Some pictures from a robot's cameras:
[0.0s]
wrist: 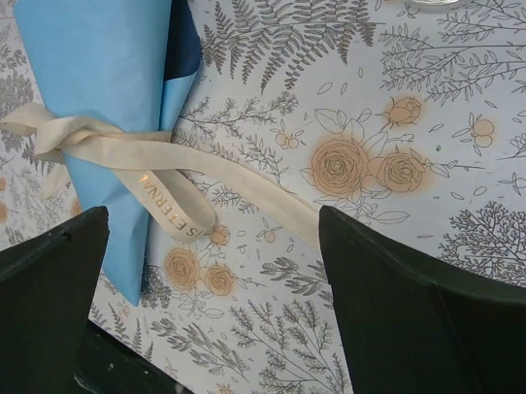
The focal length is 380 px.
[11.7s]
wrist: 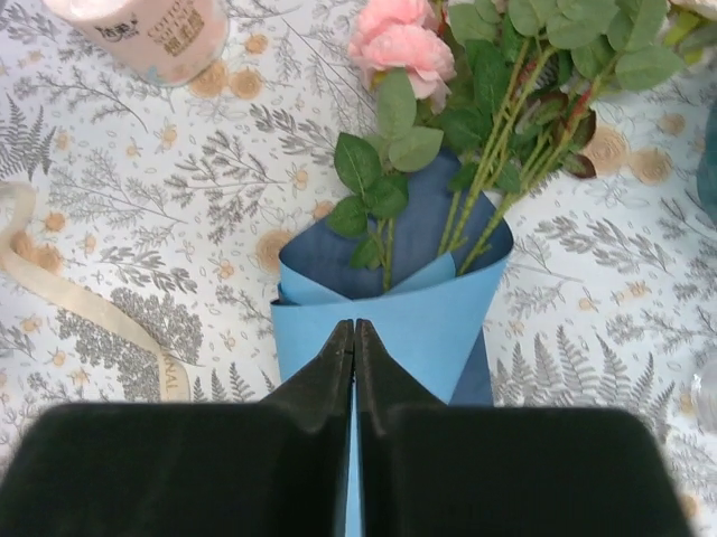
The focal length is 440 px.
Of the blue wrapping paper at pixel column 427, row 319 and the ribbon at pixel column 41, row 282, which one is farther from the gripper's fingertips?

ribbon

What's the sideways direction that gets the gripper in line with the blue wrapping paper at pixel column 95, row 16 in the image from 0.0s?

left

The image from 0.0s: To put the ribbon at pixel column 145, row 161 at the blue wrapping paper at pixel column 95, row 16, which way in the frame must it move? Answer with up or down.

up

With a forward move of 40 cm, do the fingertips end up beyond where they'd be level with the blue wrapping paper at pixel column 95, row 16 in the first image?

Yes

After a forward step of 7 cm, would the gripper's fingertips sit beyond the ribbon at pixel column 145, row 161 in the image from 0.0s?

No

